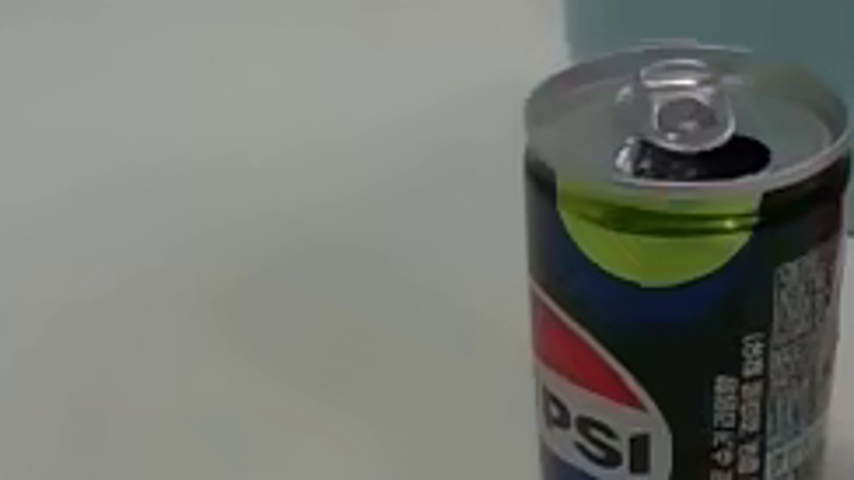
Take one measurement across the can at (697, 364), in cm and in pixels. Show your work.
True size ≈ 4.8 cm
Endpoints: (537, 364), (831, 364)
Size in pixels = 831 - 537 = 294 px
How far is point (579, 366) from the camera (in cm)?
21.9
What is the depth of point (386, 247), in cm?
38.6
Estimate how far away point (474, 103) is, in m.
0.467
